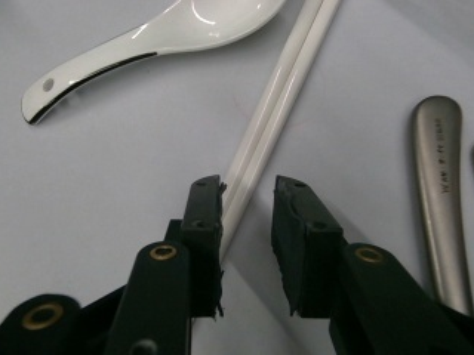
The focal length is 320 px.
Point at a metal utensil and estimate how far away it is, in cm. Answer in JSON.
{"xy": [437, 110], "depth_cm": 11.9}
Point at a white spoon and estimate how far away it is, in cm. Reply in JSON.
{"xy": [197, 25], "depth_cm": 14.5}
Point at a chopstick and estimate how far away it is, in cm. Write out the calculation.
Position in the image: (305, 40)
Edge pixels: (253, 117), (280, 129)
Size in the image = √((280 - 253)² + (129 - 117)²) = 30 px
Physical size ≈ 1.2 cm
Distance = focal length × physical size / size in the image = 320 × 1.2 / 30 = 12.8 cm
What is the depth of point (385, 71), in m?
0.13
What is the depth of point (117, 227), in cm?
12.7
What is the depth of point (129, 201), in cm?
13.0
